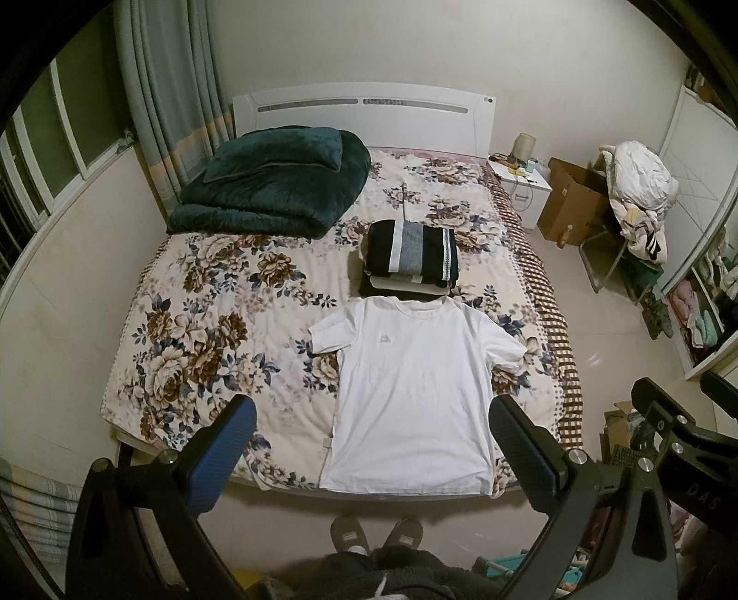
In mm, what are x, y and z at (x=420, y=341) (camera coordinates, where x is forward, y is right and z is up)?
(836, 146, -84)

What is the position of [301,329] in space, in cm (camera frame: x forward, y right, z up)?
(85.3, -21.4, -4.8)

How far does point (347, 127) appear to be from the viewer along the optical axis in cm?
160.9

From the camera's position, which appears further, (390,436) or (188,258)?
(188,258)

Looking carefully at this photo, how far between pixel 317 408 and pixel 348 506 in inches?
21.65

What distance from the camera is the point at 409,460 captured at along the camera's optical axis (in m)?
0.650

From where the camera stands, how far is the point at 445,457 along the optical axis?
650mm

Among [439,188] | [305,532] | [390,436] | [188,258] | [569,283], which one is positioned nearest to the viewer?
[390,436]

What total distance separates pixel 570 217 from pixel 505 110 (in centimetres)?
93.5

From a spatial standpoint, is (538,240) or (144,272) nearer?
(144,272)

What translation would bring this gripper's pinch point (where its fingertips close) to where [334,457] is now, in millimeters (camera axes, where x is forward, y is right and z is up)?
(522, -95, -333)

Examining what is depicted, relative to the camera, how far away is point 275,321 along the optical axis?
0.865 m

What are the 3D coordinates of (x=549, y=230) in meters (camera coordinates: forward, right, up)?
(1.863, 1.412, 0.660)

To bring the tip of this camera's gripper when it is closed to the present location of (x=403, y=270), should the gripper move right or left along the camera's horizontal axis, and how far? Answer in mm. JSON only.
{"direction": "right", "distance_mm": 96}

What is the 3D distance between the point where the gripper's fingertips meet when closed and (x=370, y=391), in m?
0.636

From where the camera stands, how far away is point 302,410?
0.710 m

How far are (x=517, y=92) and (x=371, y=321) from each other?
1.903 m

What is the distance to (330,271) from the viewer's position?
992 millimetres

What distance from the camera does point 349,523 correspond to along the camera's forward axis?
2.848 feet

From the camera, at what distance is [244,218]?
3.497ft

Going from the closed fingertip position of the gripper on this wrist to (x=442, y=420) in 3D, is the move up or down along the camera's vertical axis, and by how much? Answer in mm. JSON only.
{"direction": "down", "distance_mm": 246}

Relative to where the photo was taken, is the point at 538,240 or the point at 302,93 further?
the point at 538,240

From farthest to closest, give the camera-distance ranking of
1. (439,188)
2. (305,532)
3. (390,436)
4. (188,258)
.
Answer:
(439,188) → (188,258) → (305,532) → (390,436)

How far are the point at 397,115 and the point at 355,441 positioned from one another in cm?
186.4

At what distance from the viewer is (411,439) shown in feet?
2.209

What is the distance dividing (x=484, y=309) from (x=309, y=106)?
5.552 feet

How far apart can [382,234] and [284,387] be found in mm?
556
